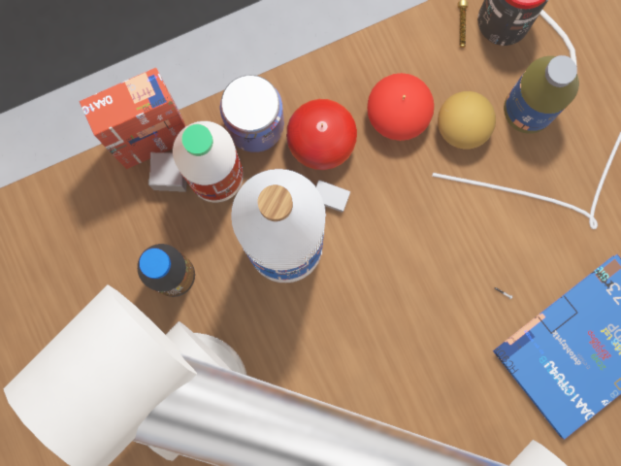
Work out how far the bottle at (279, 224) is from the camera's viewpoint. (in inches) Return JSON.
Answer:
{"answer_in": 33.5}
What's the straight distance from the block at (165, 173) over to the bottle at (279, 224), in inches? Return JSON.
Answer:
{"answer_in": 11.7}
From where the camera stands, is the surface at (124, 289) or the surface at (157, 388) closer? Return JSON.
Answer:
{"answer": "surface at (157, 388)"}
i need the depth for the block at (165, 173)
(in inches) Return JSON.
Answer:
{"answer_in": 43.6}
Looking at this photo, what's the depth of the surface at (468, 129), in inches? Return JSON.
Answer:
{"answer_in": 43.0}
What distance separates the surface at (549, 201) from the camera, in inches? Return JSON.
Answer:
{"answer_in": 44.9}
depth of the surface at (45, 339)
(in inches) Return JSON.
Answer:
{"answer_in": 44.2}
